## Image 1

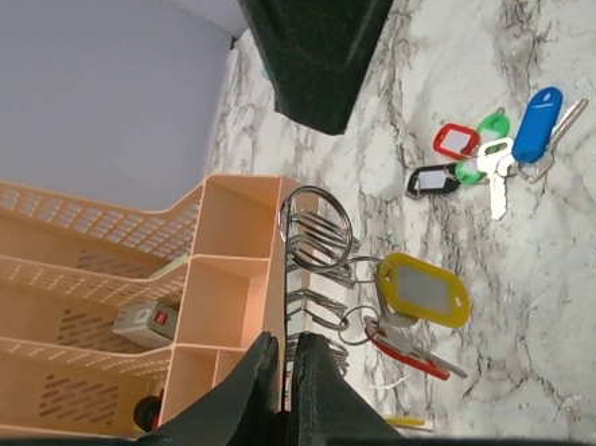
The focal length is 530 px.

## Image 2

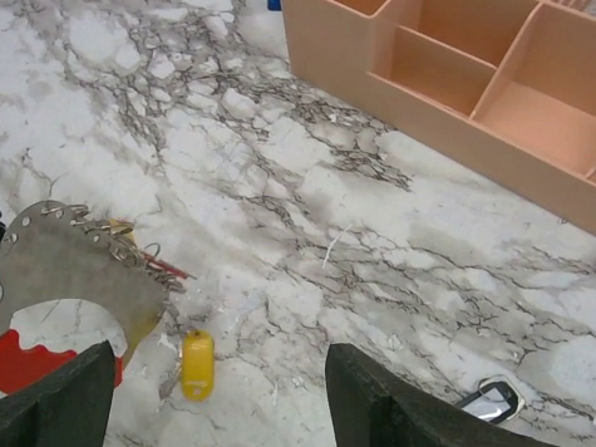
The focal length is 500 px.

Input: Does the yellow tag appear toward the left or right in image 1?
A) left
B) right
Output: B
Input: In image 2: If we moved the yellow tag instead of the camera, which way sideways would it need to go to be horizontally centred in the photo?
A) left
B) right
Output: B
